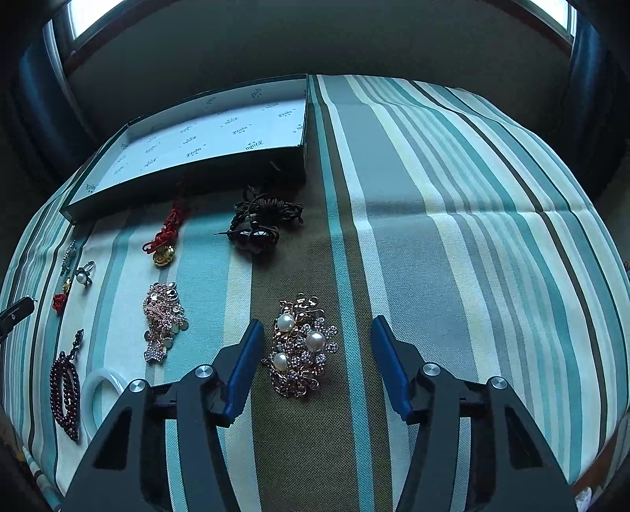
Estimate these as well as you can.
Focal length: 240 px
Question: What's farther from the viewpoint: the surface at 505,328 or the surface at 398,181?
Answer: surface at 398,181

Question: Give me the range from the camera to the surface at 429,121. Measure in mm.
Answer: 244

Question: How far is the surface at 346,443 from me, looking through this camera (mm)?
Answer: 94

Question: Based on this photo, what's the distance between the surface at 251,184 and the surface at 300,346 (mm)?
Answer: 134

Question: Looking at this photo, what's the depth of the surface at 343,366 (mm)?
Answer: 115

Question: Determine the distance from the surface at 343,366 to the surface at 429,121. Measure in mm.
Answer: 294

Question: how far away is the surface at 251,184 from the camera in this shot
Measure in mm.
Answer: 181

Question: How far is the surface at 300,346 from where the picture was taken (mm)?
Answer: 109

